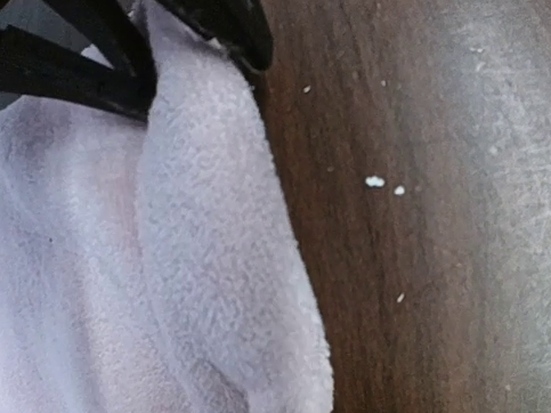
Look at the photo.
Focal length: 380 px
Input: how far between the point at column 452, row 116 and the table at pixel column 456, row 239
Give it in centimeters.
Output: 3.4
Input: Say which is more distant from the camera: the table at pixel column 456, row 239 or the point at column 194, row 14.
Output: table at pixel column 456, row 239
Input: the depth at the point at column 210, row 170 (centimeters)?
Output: 8.9
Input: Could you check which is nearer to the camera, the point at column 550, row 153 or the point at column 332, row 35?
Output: point at column 550, row 153
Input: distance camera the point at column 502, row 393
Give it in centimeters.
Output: 8.2
